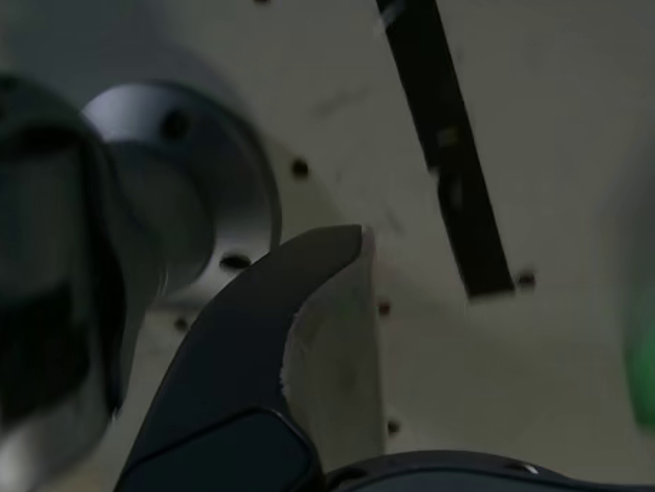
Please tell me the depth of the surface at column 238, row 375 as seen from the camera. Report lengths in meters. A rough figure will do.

0.08 m

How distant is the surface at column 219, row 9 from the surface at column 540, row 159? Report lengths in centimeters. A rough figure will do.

14 cm

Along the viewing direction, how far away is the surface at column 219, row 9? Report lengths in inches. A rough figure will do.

9 in

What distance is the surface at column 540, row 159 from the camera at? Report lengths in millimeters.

202 mm

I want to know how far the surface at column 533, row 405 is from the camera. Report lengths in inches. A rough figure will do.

10 in

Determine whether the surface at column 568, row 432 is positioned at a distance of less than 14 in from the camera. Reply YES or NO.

YES

